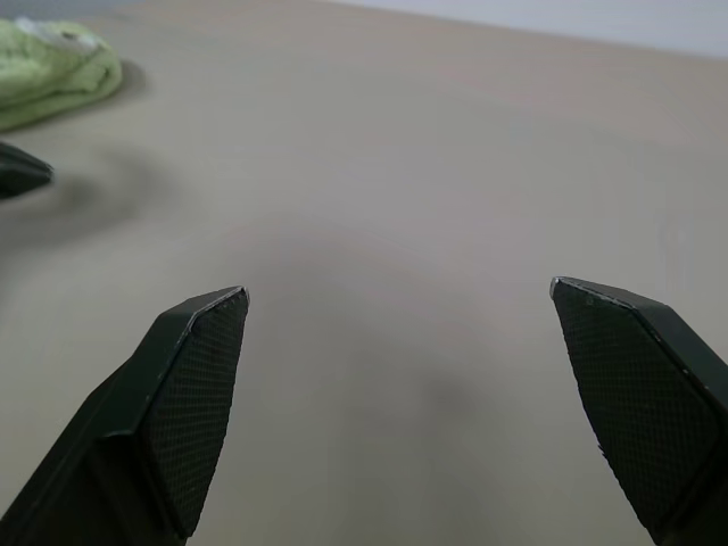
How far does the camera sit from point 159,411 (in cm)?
6.1

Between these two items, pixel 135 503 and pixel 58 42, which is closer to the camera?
pixel 135 503

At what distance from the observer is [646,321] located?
71mm

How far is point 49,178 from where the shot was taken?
9.29 inches

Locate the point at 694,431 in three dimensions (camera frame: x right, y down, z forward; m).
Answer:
(0.046, 0.022, 0.060)

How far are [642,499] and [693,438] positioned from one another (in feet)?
0.053

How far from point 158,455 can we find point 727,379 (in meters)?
0.078

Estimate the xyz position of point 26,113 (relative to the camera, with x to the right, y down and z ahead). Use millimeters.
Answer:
(-246, -117, 329)

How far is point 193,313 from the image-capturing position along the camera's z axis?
7.6cm

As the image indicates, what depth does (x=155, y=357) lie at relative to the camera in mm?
66

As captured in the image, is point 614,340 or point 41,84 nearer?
point 614,340

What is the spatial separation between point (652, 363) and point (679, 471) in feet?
0.050

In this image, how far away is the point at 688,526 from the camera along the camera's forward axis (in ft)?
0.202

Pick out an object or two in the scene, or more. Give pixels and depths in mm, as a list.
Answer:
- green towel [56,71]: 330 mm

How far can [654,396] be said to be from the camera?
6.7 cm

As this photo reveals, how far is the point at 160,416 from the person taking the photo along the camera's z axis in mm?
61

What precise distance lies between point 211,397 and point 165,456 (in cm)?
1.7

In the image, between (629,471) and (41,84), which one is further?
(41,84)
